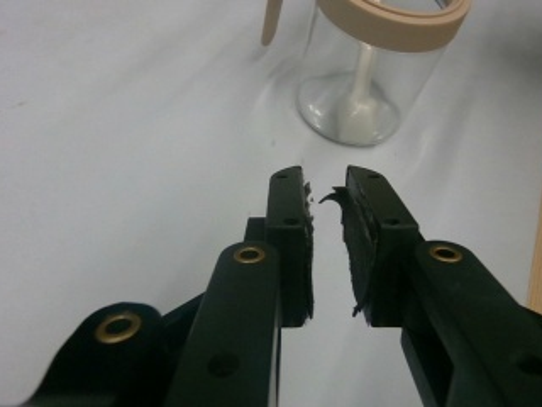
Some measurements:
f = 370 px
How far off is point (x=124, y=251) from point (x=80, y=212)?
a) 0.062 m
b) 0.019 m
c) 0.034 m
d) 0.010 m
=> c) 0.034 m
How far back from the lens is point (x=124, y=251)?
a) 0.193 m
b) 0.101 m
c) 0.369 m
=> a) 0.193 m
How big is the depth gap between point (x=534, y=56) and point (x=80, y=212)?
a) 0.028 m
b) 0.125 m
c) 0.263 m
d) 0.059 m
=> b) 0.125 m
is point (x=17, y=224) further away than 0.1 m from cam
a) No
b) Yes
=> b) Yes
